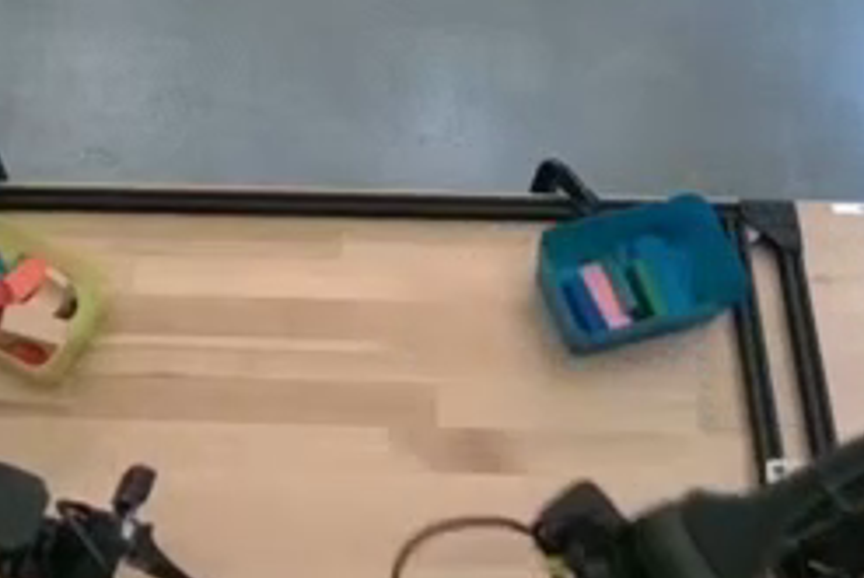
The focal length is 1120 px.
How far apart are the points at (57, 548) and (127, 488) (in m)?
0.07
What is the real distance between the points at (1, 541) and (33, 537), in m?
0.08
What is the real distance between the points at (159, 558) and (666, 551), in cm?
40.4
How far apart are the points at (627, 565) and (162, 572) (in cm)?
37.9
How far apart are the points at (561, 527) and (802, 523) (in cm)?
19.5
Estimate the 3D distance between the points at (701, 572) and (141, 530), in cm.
43.2
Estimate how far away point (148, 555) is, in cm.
87.1
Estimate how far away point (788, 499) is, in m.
0.64
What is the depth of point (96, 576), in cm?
79.8
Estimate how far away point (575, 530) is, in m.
0.80
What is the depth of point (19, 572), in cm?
84.1
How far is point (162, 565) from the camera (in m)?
0.88
